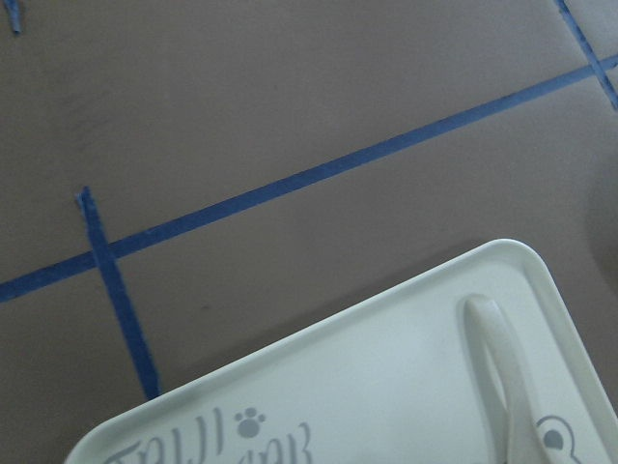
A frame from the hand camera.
Prompt: So how far away from us is the spot at pixel column 48, row 90 in this picture? In millimetres, please. No need to be exact. Just the number.
Response: 264

Prompt: Find the depth of the spot at pixel column 133, row 24. In millimetres, please. No need to be exact. Just the number.
Response: 285

Prompt: Is the spot at pixel column 146, row 163 nearer to the camera than the spot at pixel column 468, row 232, or the other way round?
Response: spot at pixel column 146, row 163

